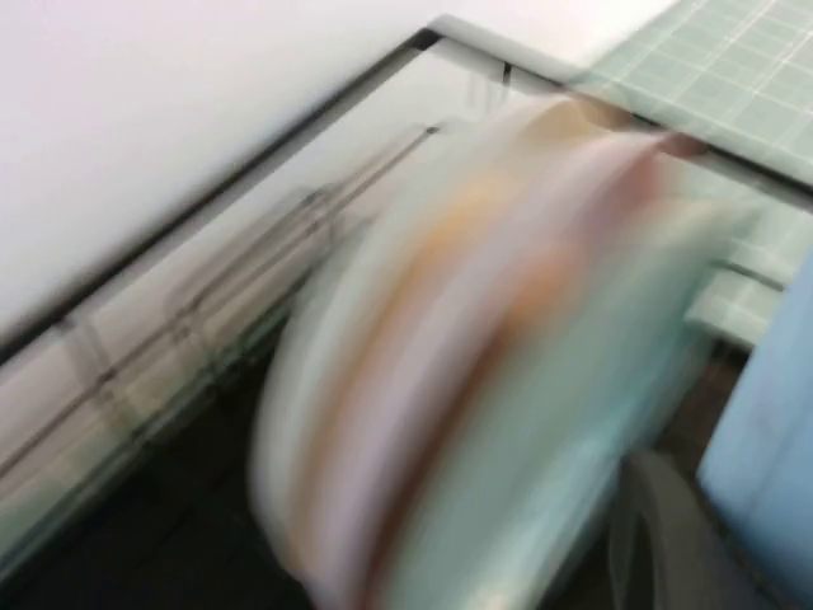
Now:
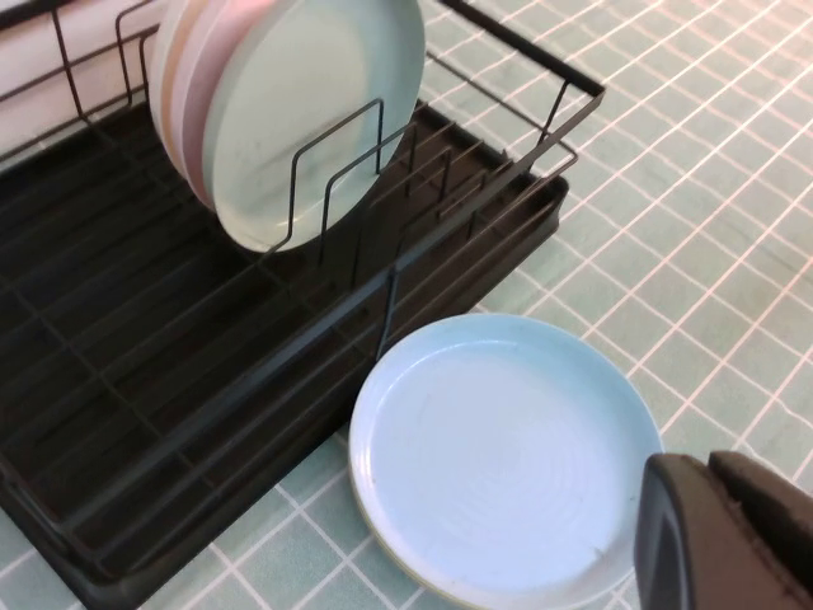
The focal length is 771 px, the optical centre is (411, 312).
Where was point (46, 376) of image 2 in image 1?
out of view
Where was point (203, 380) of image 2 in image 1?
out of view
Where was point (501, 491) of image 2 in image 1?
out of view
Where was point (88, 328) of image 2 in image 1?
out of view
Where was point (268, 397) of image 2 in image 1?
out of view
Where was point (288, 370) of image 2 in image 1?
out of view
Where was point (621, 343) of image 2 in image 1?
out of view
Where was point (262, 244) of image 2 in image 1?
out of view
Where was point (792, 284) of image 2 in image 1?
out of view
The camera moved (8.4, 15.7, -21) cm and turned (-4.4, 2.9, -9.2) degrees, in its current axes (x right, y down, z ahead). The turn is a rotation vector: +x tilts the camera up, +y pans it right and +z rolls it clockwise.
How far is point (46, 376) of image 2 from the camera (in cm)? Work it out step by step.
Match in image 1: out of view, so can't triangulate
Depth by eye ~ 47.1 cm
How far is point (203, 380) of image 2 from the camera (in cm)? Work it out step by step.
Match in image 1: out of view, so can't triangulate
Depth by eye ~ 47.8 cm
